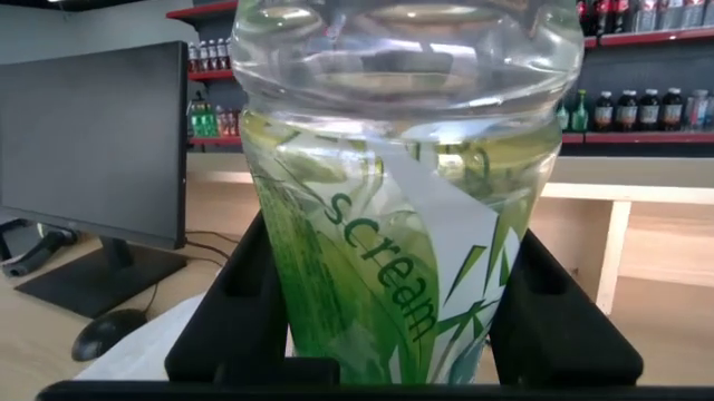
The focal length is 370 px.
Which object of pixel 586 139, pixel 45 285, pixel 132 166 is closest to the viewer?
pixel 132 166

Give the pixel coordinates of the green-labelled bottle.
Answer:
(403, 145)

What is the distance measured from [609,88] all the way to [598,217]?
1.853m

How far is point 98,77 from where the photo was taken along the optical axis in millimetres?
444

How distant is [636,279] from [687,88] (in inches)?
75.01

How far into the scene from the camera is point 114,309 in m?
0.500

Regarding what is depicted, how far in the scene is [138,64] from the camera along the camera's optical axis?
0.405 meters

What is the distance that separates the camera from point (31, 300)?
0.548 metres

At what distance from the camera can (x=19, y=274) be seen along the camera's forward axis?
0.657 metres

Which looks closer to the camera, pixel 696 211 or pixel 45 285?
pixel 696 211

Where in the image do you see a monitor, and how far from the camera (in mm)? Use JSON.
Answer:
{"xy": [96, 140], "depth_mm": 454}

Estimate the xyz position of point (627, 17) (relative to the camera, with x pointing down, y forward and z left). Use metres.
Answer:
(-0.816, 1.600, -1.213)

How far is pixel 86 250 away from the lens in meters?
0.709

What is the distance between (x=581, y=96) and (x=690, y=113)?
42.2 cm

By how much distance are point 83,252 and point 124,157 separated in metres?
0.404

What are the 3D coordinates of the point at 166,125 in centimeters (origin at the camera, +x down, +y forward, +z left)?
(-8.1, 39.2, 20.5)

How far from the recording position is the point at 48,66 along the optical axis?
0.514m

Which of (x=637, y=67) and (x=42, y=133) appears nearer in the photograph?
(x=42, y=133)

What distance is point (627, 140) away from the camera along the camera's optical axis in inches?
65.36
